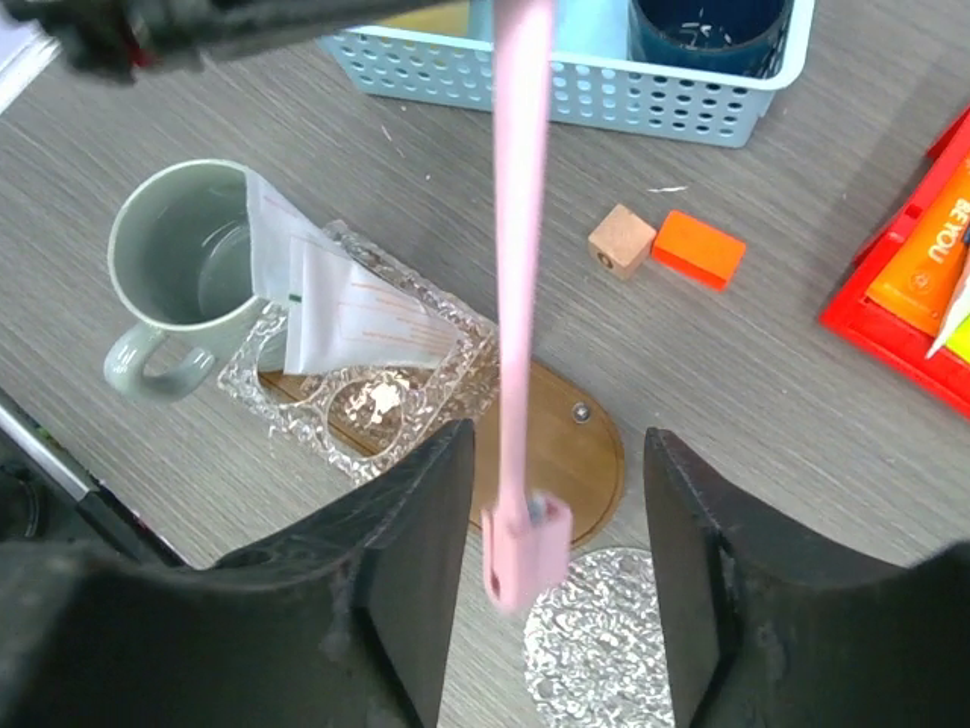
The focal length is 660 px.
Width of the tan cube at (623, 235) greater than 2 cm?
yes
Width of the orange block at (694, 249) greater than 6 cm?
no
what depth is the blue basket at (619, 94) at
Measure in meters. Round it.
0.39 m
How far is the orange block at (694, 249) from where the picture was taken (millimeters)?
392 mm
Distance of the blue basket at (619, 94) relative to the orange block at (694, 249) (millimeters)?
102 mm
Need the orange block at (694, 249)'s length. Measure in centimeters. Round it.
5 cm
